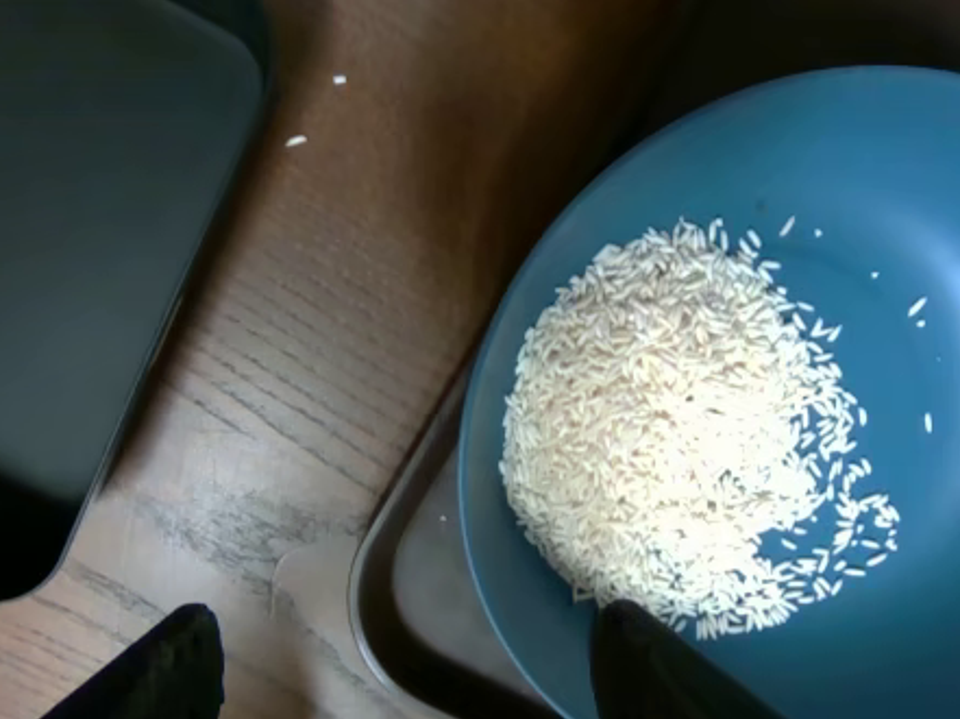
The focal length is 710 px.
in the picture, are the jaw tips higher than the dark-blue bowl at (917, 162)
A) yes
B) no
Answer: B)
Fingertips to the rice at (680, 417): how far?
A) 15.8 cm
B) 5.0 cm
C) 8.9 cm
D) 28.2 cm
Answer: A)
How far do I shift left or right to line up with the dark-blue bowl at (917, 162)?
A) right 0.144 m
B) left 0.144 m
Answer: A)
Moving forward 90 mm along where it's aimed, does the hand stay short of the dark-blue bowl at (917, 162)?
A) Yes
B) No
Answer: A)
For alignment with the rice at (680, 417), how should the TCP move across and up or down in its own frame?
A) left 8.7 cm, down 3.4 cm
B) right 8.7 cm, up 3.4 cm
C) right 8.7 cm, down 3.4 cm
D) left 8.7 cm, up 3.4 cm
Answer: C)
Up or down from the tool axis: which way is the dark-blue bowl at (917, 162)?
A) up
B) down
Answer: A)
